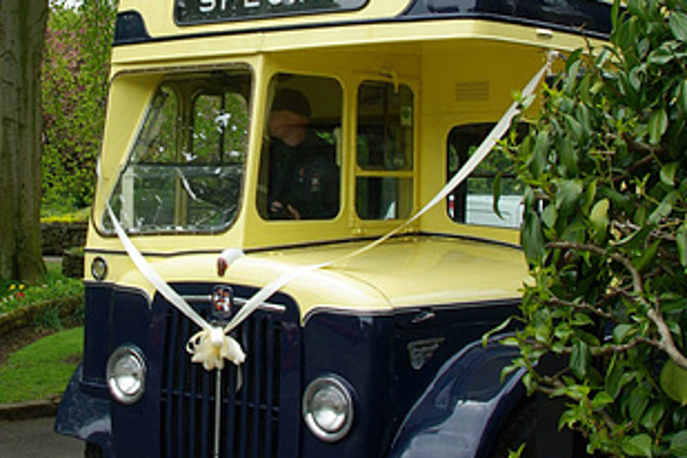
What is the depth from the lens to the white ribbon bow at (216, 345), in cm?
574.2
